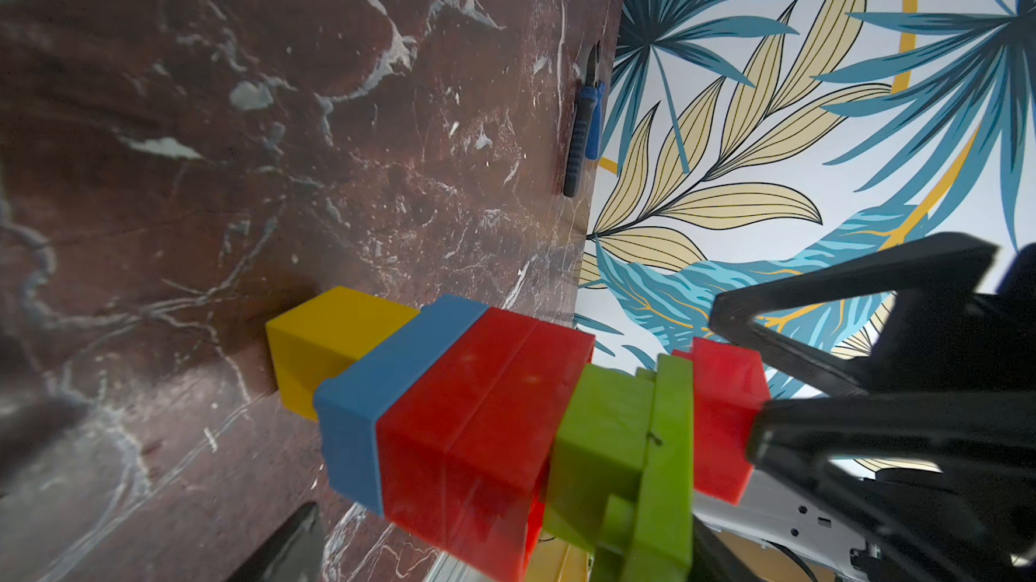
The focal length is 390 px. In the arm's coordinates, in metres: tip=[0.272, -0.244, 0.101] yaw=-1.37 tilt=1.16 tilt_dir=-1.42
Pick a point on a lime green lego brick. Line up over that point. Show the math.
Lime green lego brick: pixel (603, 430)
Spot straight below the gripper: (237, 403)
Gap right in the picture: about 0.016 m
Gap up in the picture: about 0.020 m (measured parallel to the ground, though from here the point appears below the landing spot)
Picture right, in the arm's axes = (cos(yaw), sin(yaw)) = (cos(-1.37), sin(-1.37)) = (0.199, -0.980)
Picture up, in the arm's axes = (-sin(yaw), cos(yaw)) = (0.980, 0.199)
Move = gap right * picture right + gap up * picture up = 0.016 * (0.199, -0.980) + 0.020 * (0.980, 0.199) = (0.023, -0.012) m
New position = tip + move = (0.272, -0.244) + (0.023, -0.012) = (0.295, -0.256) m
Length of the move = sqrt(0.023^2 + (-0.012)^2) = 0.026 m
Already lined up (within 0.02 m)? 0.026 >= 0.02, so no
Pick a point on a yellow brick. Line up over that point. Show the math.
Yellow brick: pixel (334, 328)
Spot straight below the gripper: (237, 403)
Gap right in the picture: about 0.022 m
Gap up in the picture: about 0.021 m
Picture right, in the arm's axes = (cos(yaw), sin(yaw)) = (cos(-1.37), sin(-1.37)) = (0.199, -0.980)
Picture up, in the arm's axes = (-sin(yaw), cos(yaw)) = (0.980, 0.199)
Move = gap right * picture right + gap up * picture up = 0.022 * (0.199, -0.980) + 0.021 * (0.980, 0.199) = (0.025, -0.017) m
New position = tip + move = (0.272, -0.244) + (0.025, -0.017) = (0.297, -0.261) m
Length of the move = sqrt(0.025^2 + (-0.017)^2) = 0.030 m
Already lined up (within 0.02 m)? 0.030 >= 0.02, so no
